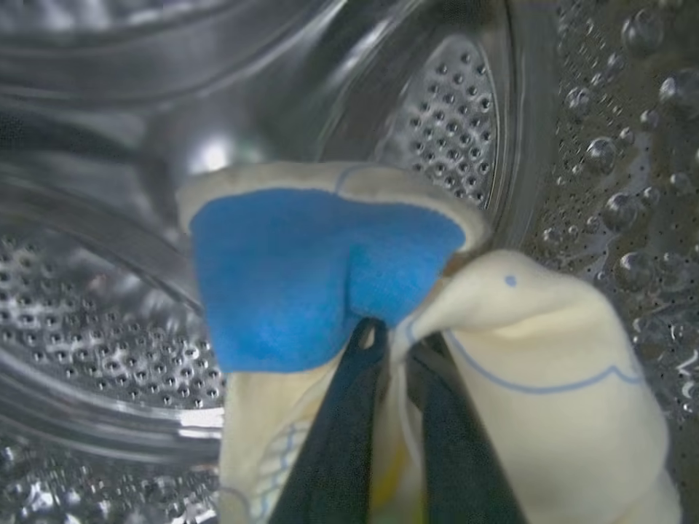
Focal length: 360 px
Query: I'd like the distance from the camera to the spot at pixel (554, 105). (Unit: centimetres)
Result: 26.1
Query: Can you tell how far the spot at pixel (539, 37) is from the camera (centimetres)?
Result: 25.1
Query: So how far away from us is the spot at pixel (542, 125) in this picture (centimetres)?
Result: 27.1
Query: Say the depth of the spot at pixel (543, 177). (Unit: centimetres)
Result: 28.1
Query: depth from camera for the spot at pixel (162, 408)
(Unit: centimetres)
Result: 32.3
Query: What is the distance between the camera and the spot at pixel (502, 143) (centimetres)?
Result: 28.3
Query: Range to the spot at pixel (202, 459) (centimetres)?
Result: 31.5
